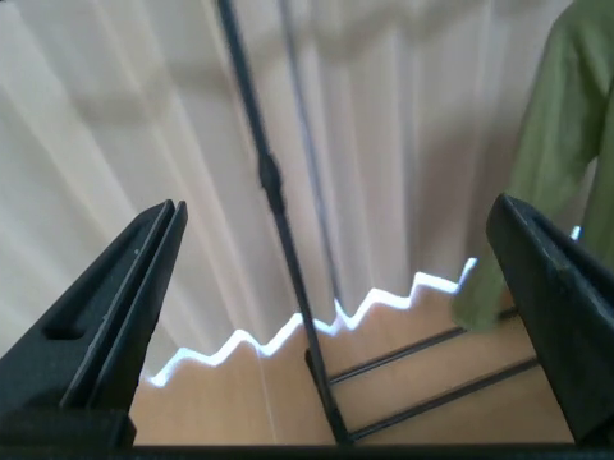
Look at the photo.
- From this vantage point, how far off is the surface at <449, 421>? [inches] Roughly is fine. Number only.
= 42
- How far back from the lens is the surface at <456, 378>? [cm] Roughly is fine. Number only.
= 114
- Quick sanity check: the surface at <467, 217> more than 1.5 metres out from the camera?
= nope
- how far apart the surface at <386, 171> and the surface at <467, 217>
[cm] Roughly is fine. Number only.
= 31
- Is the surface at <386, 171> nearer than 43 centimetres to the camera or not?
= nope
